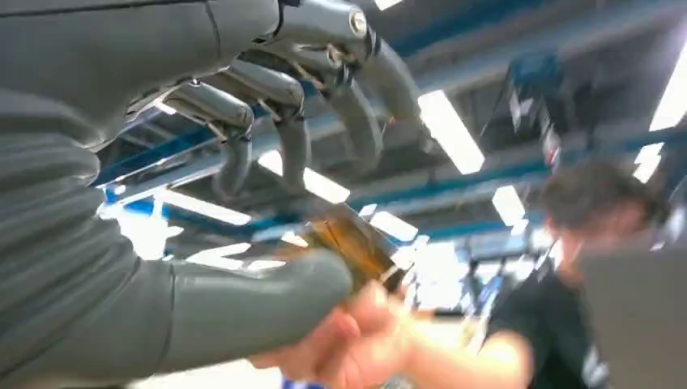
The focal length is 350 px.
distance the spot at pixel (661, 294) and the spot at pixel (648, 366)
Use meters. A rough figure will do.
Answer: 0.04 m
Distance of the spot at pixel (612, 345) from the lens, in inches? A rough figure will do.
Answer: 8 in
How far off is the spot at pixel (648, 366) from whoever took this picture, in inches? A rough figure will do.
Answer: 8 in
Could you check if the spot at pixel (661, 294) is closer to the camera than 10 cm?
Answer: No
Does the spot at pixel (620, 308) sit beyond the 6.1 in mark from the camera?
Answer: Yes
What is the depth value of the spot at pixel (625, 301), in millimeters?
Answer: 207 mm
